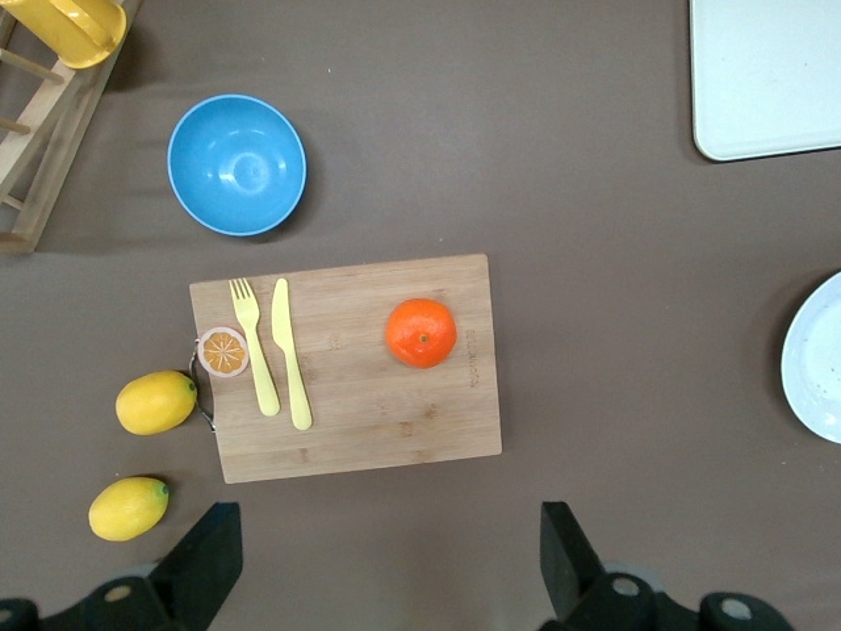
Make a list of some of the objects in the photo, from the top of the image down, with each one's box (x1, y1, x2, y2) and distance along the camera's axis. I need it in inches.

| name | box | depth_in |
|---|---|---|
| wooden rack | [0, 0, 143, 254] | 19.5 |
| white tray | [690, 0, 841, 160] | 21.9 |
| blue bowl | [167, 95, 306, 237] | 21.2 |
| wooden cutting board | [189, 254, 502, 482] | 23.2 |
| white plate | [782, 273, 841, 443] | 24.0 |
| yellow knife | [272, 277, 311, 430] | 22.3 |
| yellow fork | [230, 279, 280, 417] | 22.0 |
| halved orange | [385, 298, 457, 368] | 20.5 |
| halved orange | [197, 326, 248, 377] | 22.3 |
| yellow lemon | [116, 371, 197, 435] | 21.0 |
| yellow lemon | [88, 477, 168, 542] | 21.8 |

